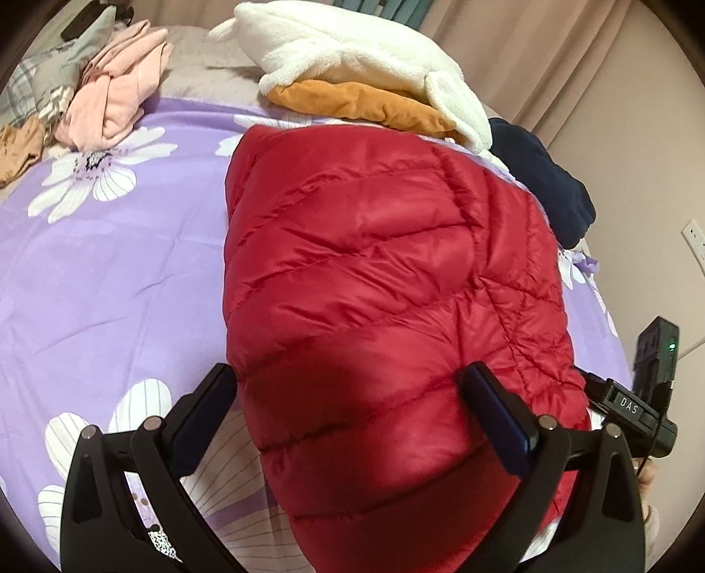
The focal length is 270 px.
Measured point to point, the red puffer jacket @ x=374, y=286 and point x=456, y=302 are 0.04 m apart.
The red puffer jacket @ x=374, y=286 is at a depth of 0.10 m.
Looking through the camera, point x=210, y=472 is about 0.13 m away.
